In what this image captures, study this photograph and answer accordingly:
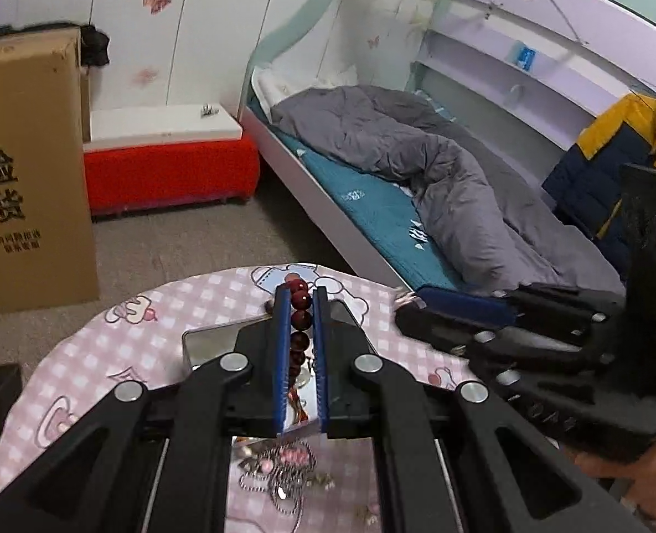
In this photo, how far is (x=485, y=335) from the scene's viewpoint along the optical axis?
0.140 meters

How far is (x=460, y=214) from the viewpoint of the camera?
943 millimetres

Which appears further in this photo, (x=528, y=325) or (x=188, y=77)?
(x=188, y=77)

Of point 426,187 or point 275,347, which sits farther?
point 426,187

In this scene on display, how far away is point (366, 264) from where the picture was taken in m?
1.047

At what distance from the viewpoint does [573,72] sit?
1197 millimetres

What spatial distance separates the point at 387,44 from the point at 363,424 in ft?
6.956

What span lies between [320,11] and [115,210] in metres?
1.335

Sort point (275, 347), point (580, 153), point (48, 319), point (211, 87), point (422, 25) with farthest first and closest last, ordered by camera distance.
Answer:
point (422, 25), point (211, 87), point (580, 153), point (48, 319), point (275, 347)

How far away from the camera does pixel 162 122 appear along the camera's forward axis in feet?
3.871

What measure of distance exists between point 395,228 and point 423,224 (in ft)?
0.421

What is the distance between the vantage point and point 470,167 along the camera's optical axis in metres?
1.019

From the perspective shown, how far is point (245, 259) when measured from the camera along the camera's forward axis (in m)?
1.362

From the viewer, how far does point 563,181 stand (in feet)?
4.024

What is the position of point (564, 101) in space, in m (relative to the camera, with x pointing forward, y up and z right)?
(1.274, 0.761, 1.230)

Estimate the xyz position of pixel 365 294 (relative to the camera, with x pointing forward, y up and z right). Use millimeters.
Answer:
(406, -34, 45)

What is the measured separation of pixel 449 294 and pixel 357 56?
189.3cm

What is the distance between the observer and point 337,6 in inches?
53.53

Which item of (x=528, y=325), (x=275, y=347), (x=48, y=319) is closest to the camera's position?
(x=275, y=347)

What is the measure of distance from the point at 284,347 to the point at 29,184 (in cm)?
91.2

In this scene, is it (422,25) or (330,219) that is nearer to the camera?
(330,219)

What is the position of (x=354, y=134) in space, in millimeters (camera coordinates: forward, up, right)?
(1263, 509, 109)

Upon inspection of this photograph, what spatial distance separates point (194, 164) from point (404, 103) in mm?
1043
